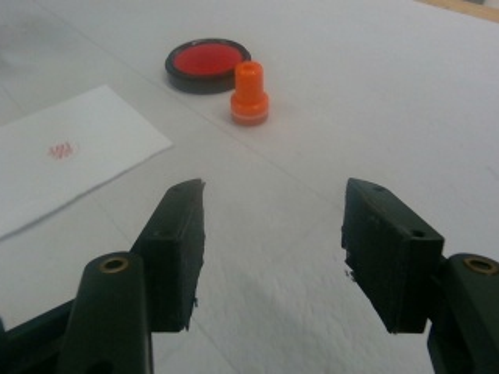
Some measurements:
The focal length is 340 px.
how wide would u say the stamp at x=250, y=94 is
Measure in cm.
2.3 cm.
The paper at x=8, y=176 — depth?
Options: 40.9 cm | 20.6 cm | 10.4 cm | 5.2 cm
20.6 cm
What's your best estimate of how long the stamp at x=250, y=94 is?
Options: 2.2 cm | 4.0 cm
4.0 cm
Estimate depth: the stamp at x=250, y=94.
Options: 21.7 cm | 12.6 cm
21.7 cm
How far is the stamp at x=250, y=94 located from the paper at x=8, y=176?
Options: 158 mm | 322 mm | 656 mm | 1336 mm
158 mm
